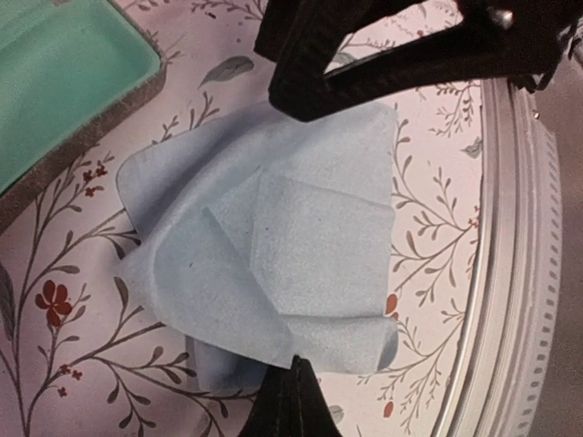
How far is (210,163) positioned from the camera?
108 mm

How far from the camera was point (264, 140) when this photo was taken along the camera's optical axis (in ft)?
0.39

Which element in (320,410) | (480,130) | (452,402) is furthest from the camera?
(480,130)

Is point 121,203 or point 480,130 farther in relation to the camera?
point 480,130

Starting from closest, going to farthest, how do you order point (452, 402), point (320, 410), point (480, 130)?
point (320, 410) < point (452, 402) < point (480, 130)

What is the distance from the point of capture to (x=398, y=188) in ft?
0.46

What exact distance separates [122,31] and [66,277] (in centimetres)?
9.6

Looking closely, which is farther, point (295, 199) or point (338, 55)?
point (338, 55)

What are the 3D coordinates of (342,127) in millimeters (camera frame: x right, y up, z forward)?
(24, 39, 133)

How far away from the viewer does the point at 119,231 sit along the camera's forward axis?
0.10 m

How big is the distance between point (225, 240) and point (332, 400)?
7.9cm

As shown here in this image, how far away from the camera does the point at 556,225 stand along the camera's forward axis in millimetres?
196

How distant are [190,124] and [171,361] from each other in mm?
89

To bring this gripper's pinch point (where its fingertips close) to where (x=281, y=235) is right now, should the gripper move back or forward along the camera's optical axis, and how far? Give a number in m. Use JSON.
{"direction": "forward", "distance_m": 0.024}

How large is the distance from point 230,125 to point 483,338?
176mm

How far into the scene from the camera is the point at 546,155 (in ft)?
0.68

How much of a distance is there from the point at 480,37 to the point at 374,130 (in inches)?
3.16

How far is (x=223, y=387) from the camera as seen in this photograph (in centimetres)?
9.9

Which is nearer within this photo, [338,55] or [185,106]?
[185,106]

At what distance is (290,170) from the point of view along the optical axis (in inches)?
4.83

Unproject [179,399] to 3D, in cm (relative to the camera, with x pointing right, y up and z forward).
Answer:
(-3.9, -6.7, 9.4)

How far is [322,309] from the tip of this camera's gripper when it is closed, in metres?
0.03

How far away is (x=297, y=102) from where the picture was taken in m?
0.08

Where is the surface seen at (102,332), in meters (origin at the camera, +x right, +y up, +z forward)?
(-0.065, -0.041, 0.090)

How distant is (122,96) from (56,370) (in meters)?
0.10

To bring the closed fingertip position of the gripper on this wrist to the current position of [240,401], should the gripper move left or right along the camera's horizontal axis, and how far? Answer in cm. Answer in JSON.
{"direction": "left", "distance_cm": 1.9}

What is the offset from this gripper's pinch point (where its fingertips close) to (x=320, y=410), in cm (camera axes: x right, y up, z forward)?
(0.7, 0.5, -3.0)
